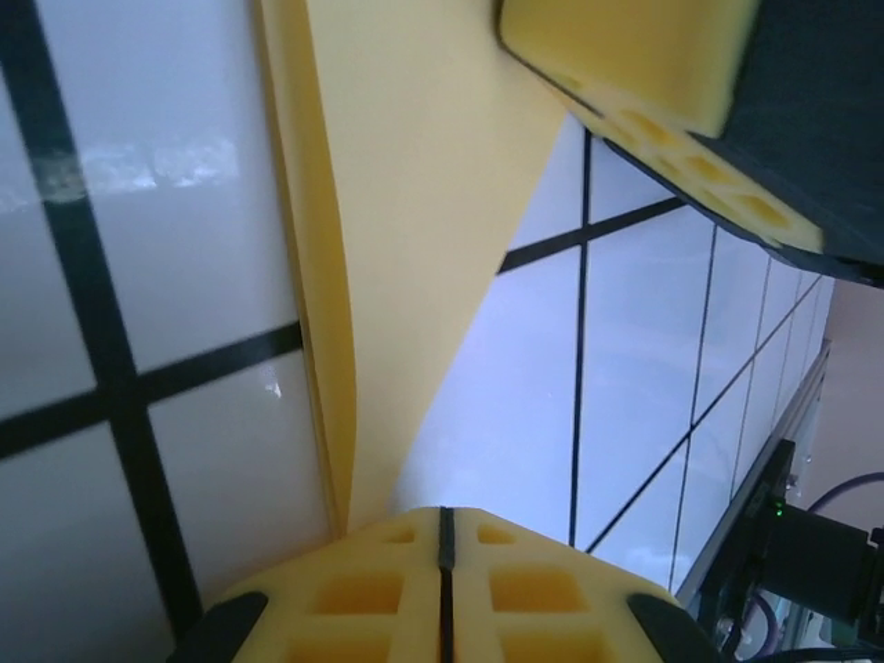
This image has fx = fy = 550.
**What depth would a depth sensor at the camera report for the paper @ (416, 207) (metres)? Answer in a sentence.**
Along the camera's viewing axis, the paper @ (416, 207) is 0.084 metres out.

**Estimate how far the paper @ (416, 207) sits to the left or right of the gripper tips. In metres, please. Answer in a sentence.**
Seen from the wrist camera, the paper @ (416, 207) is offset from the fingertips by 0.005 metres left.

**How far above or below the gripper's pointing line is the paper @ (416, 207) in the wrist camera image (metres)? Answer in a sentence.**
Aligning the fingers with the paper @ (416, 207), as seen in the wrist camera, takes a vertical move of 0.052 metres up.

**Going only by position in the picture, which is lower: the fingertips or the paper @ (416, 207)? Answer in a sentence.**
In the picture, the fingertips appear lower than the paper @ (416, 207).

